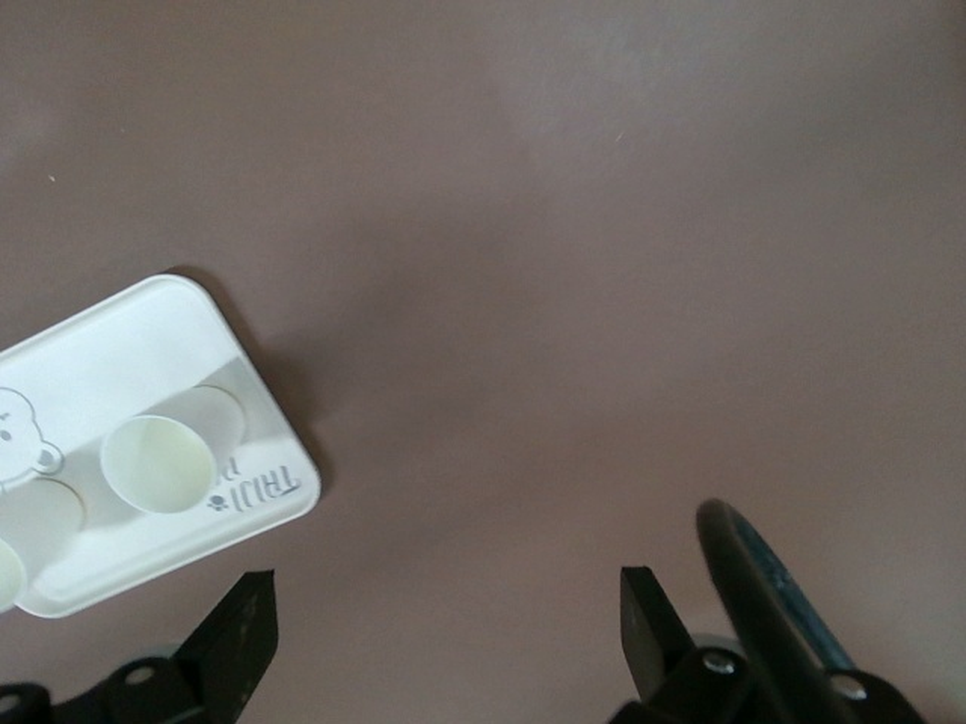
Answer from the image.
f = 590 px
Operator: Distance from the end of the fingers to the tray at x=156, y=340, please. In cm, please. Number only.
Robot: 37.8
